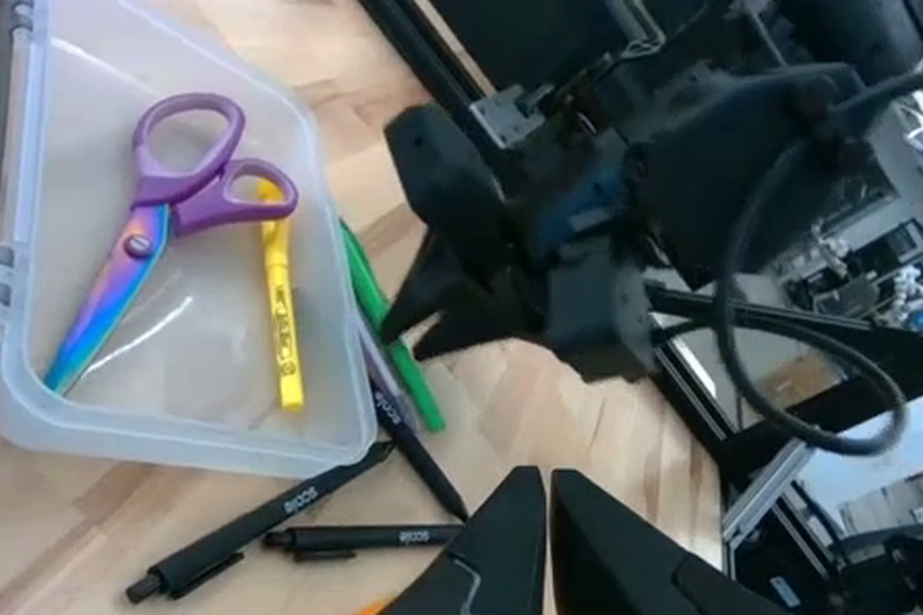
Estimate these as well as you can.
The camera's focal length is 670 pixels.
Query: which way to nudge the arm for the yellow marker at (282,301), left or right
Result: The side of the gripper that the yellow marker at (282,301) is on is the left.
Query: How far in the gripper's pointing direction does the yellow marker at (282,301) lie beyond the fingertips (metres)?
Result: Moving straight along its axis, the tool tip reaches the level of the yellow marker at (282,301) after 0.214 m.
